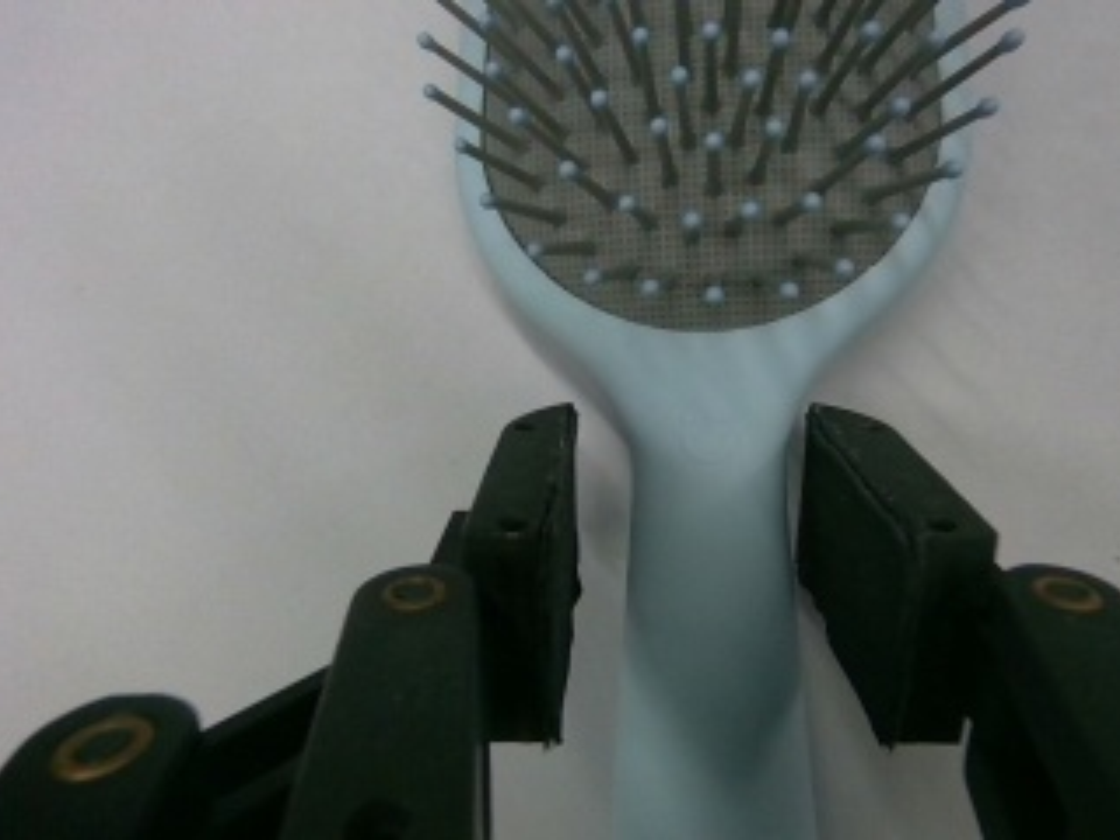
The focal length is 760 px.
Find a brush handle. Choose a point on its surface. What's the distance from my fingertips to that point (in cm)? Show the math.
Where the fingertips would meet: at (685, 463), depth ≈ 11.2 cm
Brush handle: at (712, 743), depth ≈ 7.9 cm
Forward = object depth − fingertip depth = 7.9 − 11.2 = -3.3 cm
Right of the fingertips ≈ 0.0 cm
Down from the fingertips ≈ 2.7 cm
Distance = √(forward² + right² + down²) = √((-3.3)² + 0.0² + 2.7²) = 4.3 cm
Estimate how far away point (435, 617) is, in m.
0.06
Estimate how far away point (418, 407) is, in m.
0.12
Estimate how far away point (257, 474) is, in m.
0.12
